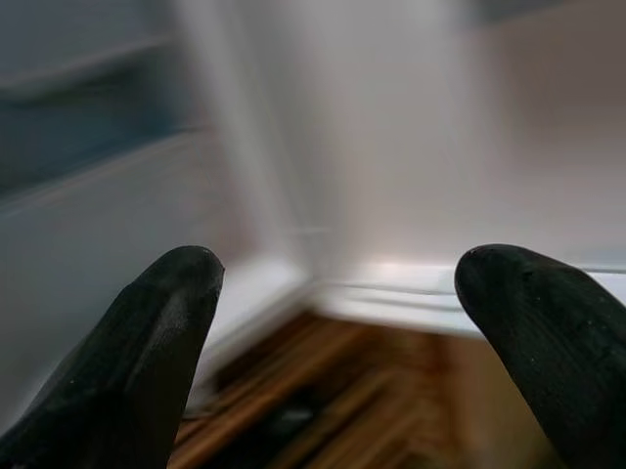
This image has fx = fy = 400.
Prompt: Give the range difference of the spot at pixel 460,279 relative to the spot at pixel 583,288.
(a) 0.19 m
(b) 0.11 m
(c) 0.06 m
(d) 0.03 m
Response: (d)

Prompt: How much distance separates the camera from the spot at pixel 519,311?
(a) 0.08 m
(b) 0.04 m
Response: (a)

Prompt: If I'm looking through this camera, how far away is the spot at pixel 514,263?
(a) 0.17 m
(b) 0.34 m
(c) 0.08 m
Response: (c)

